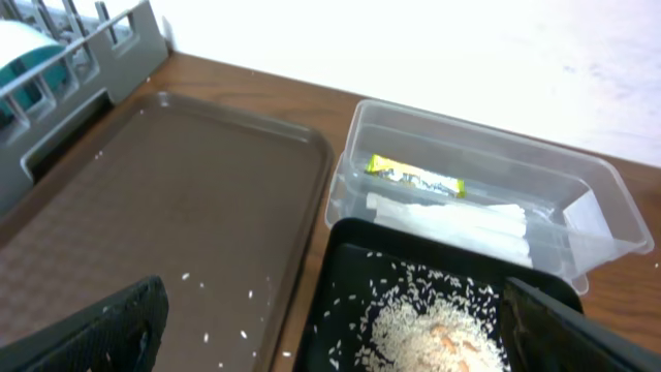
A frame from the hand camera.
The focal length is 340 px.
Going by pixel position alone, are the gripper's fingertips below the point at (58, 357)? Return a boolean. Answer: false
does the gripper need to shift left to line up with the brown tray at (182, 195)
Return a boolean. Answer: true
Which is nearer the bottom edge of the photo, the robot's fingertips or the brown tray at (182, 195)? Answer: the robot's fingertips
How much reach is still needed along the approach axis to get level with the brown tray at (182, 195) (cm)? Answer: 28.6
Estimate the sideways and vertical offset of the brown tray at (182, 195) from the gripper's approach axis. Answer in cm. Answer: 17.6 left, then 10.7 down
